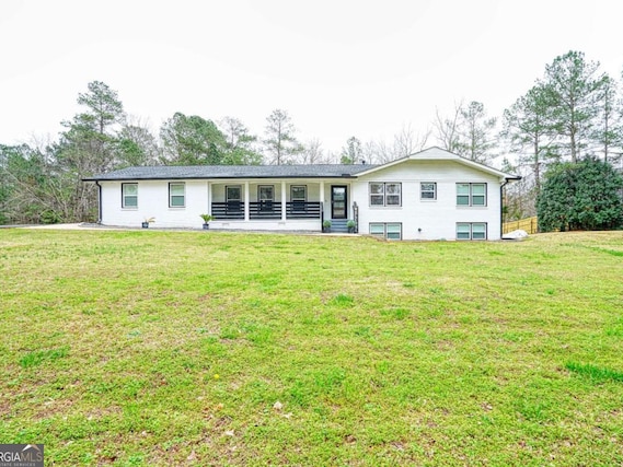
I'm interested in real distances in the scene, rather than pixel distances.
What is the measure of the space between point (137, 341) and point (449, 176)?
53.7ft

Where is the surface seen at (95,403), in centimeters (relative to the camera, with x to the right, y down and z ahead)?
(-169, 133, 263)

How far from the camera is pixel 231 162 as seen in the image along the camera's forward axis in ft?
94.7

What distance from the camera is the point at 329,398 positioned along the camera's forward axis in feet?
8.59

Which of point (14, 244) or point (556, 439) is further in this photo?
point (14, 244)

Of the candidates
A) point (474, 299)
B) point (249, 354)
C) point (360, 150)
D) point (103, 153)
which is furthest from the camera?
point (360, 150)

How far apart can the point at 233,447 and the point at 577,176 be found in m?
25.0

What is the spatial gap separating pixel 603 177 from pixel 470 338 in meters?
22.5

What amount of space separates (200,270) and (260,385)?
183 inches

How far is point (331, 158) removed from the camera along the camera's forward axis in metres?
35.3

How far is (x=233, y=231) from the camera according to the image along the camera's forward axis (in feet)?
52.0

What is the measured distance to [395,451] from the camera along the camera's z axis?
207cm

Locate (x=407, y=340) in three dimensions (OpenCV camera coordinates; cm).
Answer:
(109, 121, 363)

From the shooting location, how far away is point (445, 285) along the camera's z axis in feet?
19.3

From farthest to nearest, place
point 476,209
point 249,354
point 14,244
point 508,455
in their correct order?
1. point 476,209
2. point 14,244
3. point 249,354
4. point 508,455

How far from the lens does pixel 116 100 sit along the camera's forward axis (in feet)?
96.2

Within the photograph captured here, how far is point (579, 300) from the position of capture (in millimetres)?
4995

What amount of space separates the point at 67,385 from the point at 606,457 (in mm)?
4004

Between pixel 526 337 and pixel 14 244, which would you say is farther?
pixel 14 244

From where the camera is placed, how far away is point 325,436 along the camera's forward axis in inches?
87.1

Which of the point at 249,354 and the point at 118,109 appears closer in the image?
the point at 249,354

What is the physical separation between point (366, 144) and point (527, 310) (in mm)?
31597

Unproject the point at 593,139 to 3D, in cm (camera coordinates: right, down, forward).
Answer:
(2051, -683, 2290)
